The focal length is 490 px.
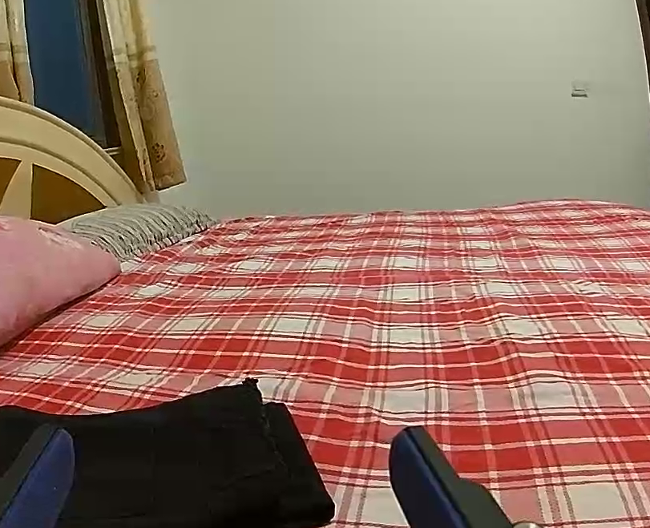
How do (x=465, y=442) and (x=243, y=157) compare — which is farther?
(x=243, y=157)

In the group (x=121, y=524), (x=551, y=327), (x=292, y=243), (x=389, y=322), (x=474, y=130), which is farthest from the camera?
(x=474, y=130)

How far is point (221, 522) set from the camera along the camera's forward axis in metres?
0.306

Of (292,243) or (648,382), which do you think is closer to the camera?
(648,382)

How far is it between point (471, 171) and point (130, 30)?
164.2cm

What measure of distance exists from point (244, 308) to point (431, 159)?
5.577 feet

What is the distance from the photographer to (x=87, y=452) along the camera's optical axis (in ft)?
1.240

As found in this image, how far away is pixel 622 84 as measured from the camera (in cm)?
209.7

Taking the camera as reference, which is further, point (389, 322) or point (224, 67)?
point (224, 67)

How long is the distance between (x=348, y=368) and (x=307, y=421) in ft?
0.390

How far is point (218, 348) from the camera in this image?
25.68 inches

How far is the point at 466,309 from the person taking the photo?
0.731 meters

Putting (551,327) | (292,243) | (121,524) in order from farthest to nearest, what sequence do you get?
1. (292,243)
2. (551,327)
3. (121,524)

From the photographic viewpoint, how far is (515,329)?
2.055 ft

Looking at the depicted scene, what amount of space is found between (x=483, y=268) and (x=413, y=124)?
57.76 inches

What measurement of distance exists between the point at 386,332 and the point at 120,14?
5.920 feet

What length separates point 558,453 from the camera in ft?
1.251

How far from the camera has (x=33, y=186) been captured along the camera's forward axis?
1304 mm

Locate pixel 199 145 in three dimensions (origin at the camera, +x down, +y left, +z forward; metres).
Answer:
(-0.575, 0.582, 2.263)

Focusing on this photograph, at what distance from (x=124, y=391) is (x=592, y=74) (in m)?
2.522

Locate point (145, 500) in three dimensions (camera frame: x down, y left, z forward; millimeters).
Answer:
(177, 129, 320)

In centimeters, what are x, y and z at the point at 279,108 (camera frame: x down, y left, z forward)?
(-73.9, 19.7, 226.1)

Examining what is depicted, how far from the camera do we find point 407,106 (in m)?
2.212
